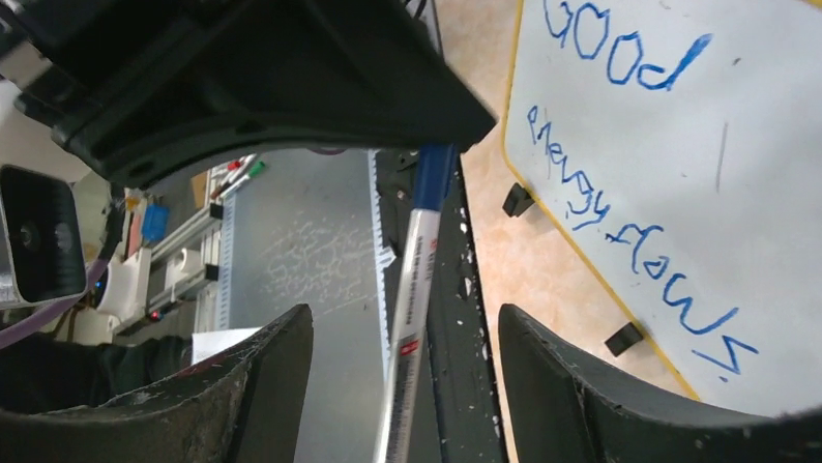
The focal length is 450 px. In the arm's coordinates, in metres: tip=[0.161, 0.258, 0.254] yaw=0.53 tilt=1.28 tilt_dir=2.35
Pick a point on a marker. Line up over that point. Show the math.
Marker: at (438, 155)
Where the gripper would land: (411, 314)
Gap right in the picture ≈ 0.016 m
Gap up in the picture ≈ 0.053 m
Picture right, in the arm's axes = (cos(yaw), sin(yaw)) = (cos(0.53), sin(0.53)) = (0.863, 0.506)
Picture up, in the arm's axes = (-sin(yaw), cos(yaw)) = (-0.506, 0.863)
Move = gap right · picture right + gap up · picture up = 0.016 · (0.863, 0.506) + 0.053 · (-0.506, 0.863) = (-0.013, 0.054) m
Goal = tip + move = (0.161, 0.258) + (-0.013, 0.054) = (0.148, 0.312) m
Distance to move = √((-0.013)² + 0.054²) = 0.056 m
Lined up before moving (within 0.02 m)? 0.056 ≥ 0.02, so no
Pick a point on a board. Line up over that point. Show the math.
Board: at (681, 116)
Where the gripper would land: (411, 314)
Gap right in the picture ≈ 0.080 m
Gap up in the picture ≈ 0.101 m
Picture right, in the arm's axes = (cos(yaw), sin(yaw)) = (cos(0.53), sin(0.53)) = (0.863, 0.506)
Picture up, in the arm's axes = (-sin(yaw), cos(yaw)) = (-0.506, 0.863)
Move = gap right · picture right + gap up · picture up = 0.080 · (0.863, 0.506) + 0.101 · (-0.506, 0.863) = (0.018, 0.128) m
Goal = tip + move = (0.161, 0.258) + (0.018, 0.128) = (0.179, 0.386) m
Distance to move = √(0.018² + 0.128²) = 0.129 m
Lined up before moving (within 0.02 m)? 0.129 ≥ 0.02, so no
